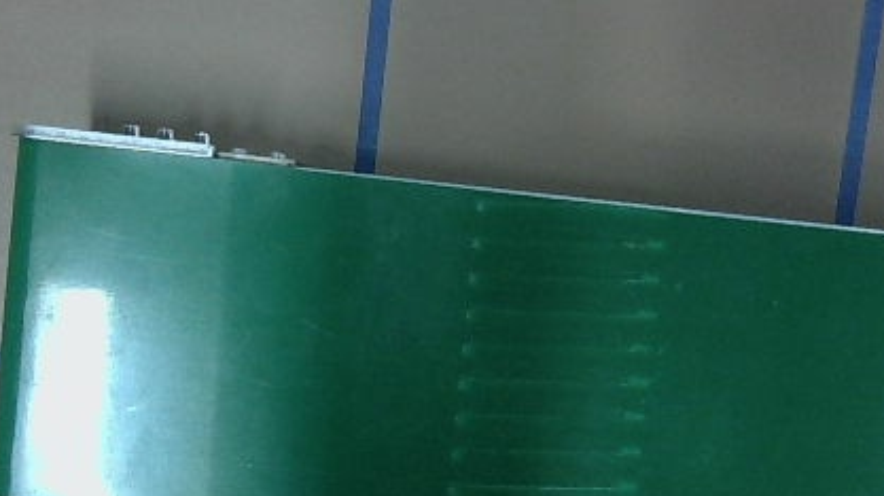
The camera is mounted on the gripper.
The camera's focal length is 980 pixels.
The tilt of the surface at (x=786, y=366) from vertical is 89°.
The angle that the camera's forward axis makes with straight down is 6°.
